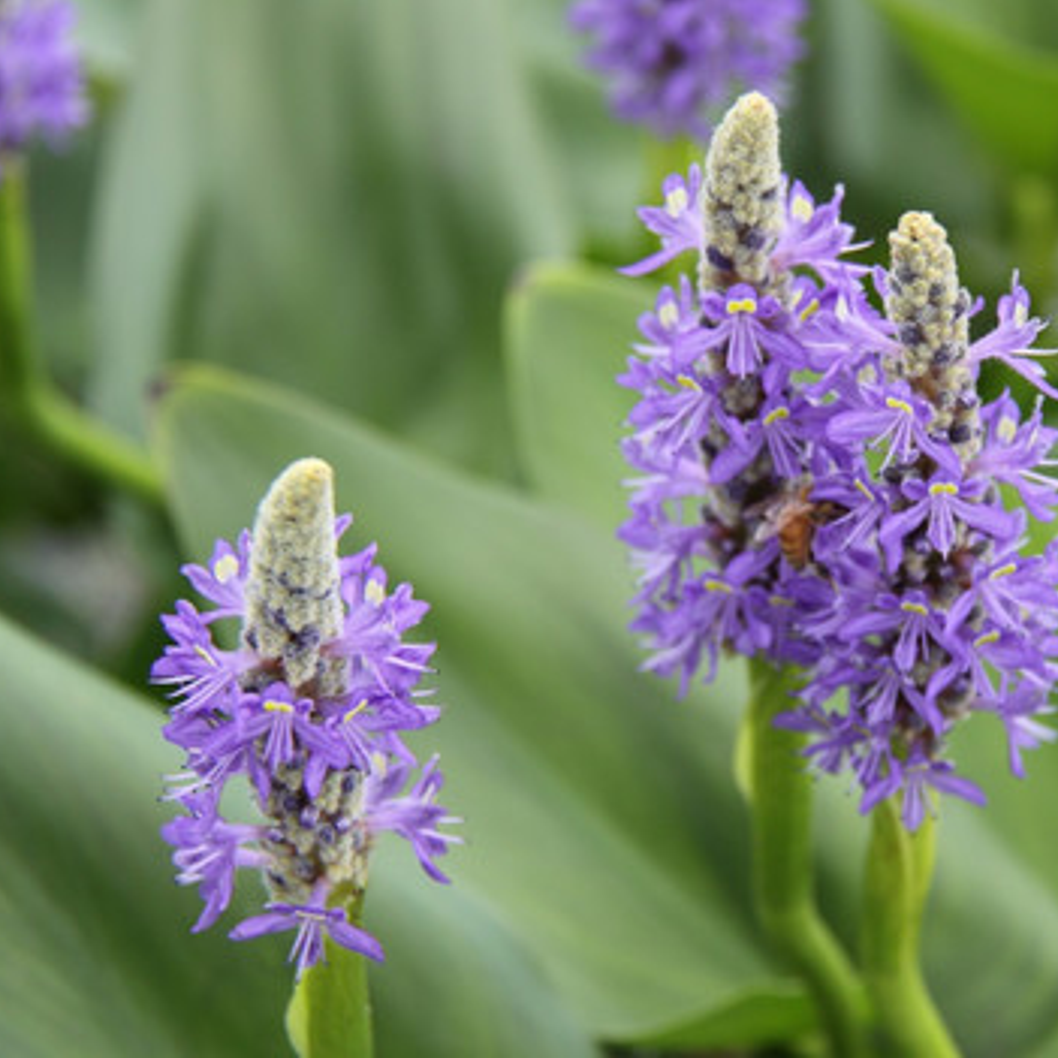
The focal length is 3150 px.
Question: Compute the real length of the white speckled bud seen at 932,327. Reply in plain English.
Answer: I'd put the white speckled bud seen at 932,327 at 28 millimetres.

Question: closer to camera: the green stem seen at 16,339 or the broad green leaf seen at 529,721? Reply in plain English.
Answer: The broad green leaf is in front.

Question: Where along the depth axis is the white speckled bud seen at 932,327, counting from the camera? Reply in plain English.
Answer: Depth: 359 millimetres.

